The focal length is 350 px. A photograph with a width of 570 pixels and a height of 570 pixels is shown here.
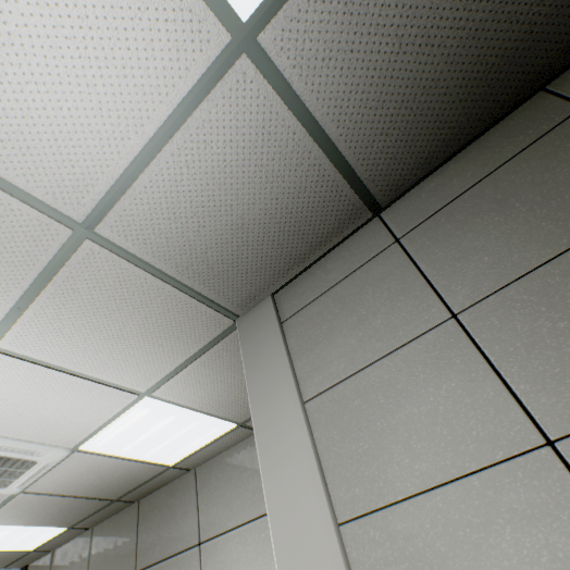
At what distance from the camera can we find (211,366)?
2.39 m

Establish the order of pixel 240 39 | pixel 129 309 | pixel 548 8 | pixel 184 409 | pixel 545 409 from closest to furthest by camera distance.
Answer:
pixel 545 409 < pixel 240 39 < pixel 548 8 < pixel 129 309 < pixel 184 409

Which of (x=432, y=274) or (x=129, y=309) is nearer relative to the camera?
(x=432, y=274)

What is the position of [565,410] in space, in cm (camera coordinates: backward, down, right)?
(-101, 36, 79)

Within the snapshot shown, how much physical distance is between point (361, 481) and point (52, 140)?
1676mm

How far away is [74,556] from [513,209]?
5.85m

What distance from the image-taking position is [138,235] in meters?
1.59

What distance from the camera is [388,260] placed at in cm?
166

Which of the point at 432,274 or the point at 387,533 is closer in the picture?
the point at 387,533

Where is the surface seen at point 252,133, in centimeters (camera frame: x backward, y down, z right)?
(-141, -60, -13)

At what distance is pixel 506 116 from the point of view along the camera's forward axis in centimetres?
164

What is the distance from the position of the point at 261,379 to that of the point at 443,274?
0.97m

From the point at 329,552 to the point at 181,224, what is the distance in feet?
4.68

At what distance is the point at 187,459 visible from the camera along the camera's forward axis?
336 centimetres

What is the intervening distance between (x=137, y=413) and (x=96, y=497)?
6.17ft

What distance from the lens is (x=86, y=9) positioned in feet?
3.46

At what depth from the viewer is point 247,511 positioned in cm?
291

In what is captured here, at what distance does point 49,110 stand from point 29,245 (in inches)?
24.1

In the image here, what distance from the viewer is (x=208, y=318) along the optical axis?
6.75 feet

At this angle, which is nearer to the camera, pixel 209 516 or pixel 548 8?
pixel 548 8

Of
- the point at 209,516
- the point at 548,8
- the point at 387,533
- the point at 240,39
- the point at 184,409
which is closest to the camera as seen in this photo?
the point at 387,533

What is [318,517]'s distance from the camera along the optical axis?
1.24m

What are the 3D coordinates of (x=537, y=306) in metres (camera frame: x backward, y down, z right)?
(-1.19, 0.07, 0.82)
